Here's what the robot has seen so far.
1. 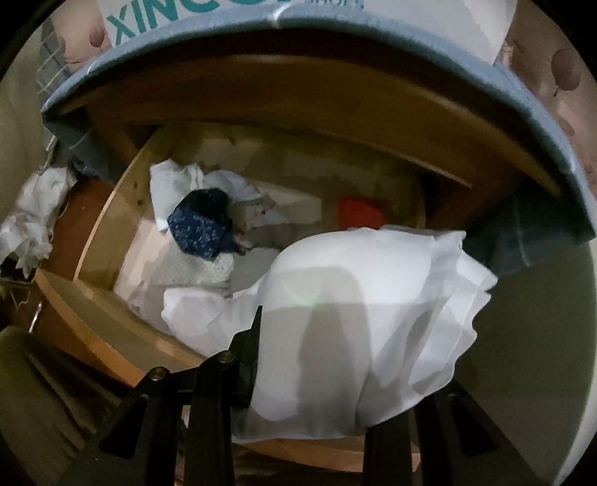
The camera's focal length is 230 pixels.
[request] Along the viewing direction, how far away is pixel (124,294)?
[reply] 9.9 inches.
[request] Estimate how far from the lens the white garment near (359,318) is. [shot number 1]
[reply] 2.9 inches.
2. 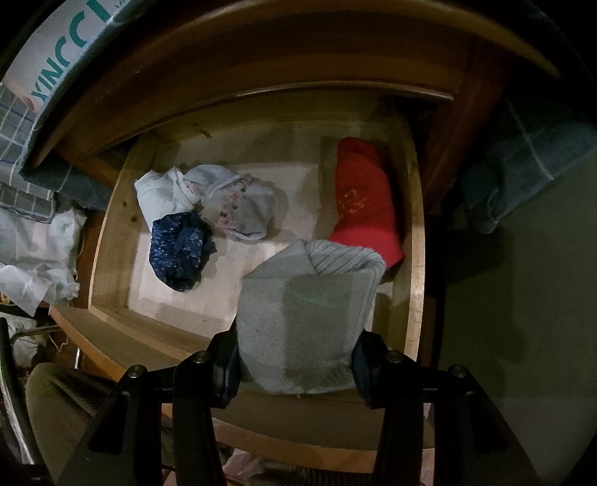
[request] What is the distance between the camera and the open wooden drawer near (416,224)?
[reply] 5.8 inches.
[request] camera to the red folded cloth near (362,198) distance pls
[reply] 6.9 inches.
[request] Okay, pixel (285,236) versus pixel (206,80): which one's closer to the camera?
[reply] Pixel (206,80).
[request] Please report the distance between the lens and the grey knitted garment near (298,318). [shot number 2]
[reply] 3.3 inches.
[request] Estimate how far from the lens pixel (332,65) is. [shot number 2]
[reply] 3.4 inches.
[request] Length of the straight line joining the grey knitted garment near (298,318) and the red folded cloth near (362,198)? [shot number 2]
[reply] 5.0 inches.
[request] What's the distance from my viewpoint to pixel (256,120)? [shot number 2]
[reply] 10.6 inches.
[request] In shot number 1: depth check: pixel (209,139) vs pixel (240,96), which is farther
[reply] Pixel (209,139).
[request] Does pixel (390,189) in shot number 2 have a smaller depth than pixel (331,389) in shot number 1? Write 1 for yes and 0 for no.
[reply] 0
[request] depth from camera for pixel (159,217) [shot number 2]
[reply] 10.2 inches.
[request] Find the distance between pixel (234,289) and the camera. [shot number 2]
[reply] 9.6 inches.
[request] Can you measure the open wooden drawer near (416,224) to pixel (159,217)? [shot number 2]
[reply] 11.3 inches.
